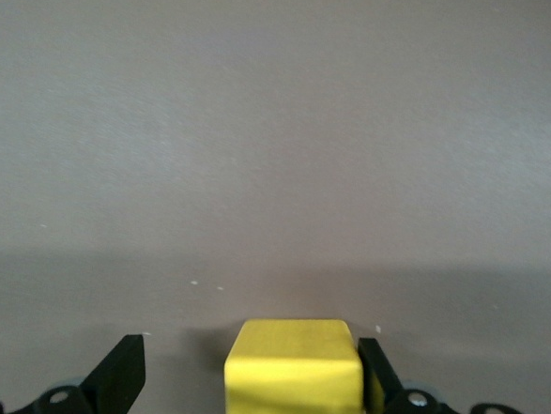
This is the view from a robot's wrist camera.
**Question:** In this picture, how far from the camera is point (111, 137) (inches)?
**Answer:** 7.0 inches

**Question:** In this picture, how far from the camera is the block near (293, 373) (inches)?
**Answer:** 4.8 inches

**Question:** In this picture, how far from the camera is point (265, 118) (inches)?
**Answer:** 6.8 inches

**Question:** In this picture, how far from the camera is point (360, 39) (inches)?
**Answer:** 6.7 inches

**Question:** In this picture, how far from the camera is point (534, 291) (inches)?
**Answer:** 6.4 inches

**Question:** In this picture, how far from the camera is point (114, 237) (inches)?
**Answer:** 7.0 inches

